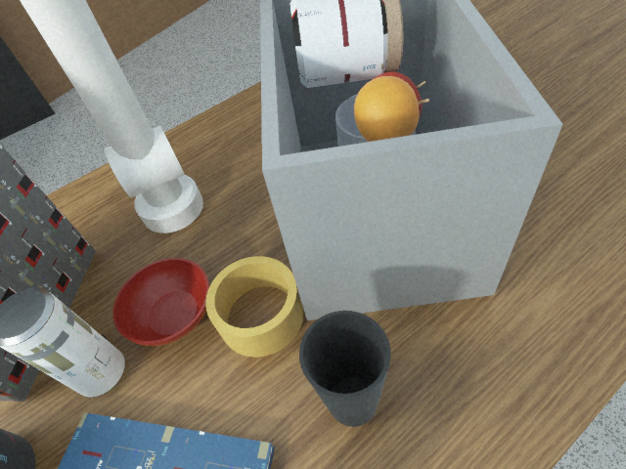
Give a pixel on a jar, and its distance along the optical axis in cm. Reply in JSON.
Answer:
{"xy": [346, 39], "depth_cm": 39.8}

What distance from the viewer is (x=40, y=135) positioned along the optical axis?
2.131m

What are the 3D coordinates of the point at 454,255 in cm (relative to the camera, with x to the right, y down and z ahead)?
(12.8, 1.9, 38.3)

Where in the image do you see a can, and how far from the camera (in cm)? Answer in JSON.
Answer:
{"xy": [59, 342], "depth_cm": 35.7}

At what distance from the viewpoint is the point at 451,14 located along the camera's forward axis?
0.416 m

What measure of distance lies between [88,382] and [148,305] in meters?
0.104

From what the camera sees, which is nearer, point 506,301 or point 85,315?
point 506,301

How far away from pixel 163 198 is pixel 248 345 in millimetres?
232

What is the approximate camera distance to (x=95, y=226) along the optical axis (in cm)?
58.8

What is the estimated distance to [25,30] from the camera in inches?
82.66

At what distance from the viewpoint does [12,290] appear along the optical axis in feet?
1.400

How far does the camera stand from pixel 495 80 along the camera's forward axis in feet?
1.112

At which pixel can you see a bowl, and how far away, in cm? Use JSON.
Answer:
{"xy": [161, 302], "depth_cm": 49.0}

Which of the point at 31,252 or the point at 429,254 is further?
the point at 31,252

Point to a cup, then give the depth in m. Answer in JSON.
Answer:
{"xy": [346, 364], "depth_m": 0.389}

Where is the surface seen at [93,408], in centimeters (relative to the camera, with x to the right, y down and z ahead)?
(-22.1, 17.6, 42.5)

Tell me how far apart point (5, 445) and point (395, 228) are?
0.385 metres

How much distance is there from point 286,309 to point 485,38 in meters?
0.298

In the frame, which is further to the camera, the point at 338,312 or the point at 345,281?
the point at 345,281

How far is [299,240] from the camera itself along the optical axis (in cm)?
34.8

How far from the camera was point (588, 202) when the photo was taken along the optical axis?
506mm
